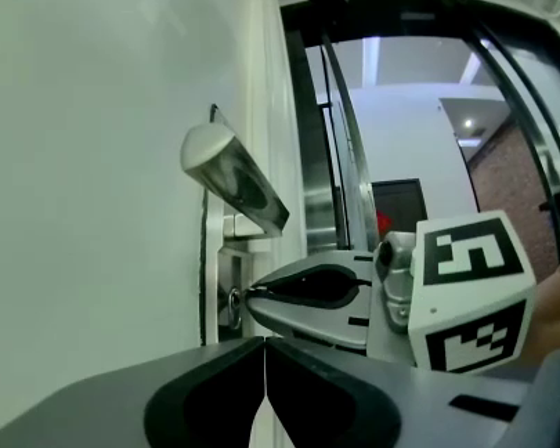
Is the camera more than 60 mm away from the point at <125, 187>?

Yes.

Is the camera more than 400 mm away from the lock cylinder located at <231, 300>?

No.

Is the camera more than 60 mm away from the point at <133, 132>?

Yes.

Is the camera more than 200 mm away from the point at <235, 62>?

Yes.

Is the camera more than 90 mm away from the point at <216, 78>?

Yes.

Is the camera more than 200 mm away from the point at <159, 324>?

No.

